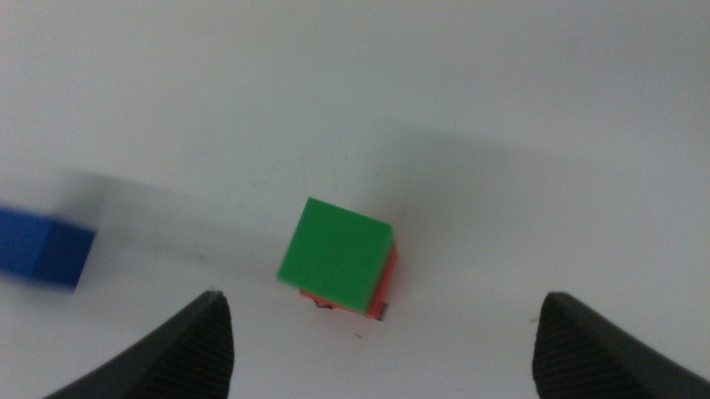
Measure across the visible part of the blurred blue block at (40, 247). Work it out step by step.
Physical span ≈ 4.6 cm
Endpoints: (32, 280), (49, 216)
Span in the image = sqrt((49 - 32)^2 + (280 - 216)^2) = 66 px
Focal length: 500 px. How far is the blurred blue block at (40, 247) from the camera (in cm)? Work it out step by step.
Distance = focal length * physical span / span in the image = 500 * 4.6 / 66 = 34.8 cm
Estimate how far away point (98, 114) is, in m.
0.429
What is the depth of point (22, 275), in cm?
35.0
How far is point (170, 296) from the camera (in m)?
0.386
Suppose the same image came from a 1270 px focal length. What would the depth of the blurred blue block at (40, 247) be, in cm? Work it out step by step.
Distance = focal length * physical span / span in the image = 1270 * 4.6 / 66 = 88.5 cm
